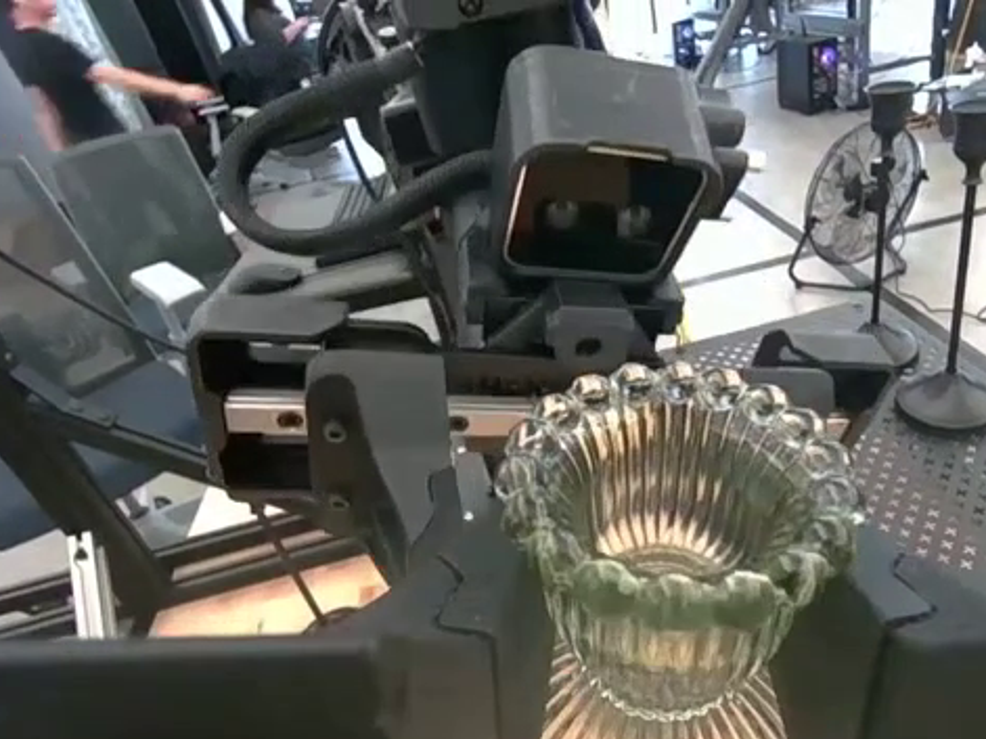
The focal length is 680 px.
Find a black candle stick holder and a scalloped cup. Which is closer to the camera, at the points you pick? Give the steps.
Black candle stick holder: pixel (949, 400), depth ~ 46.3 cm
Scalloped cup: pixel (679, 493), depth ~ 9.3 cm
Depths: 9.3 < 46.3
Answer: scalloped cup
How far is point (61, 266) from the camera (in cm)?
185.5
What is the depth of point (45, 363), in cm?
175.0
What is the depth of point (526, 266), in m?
0.186
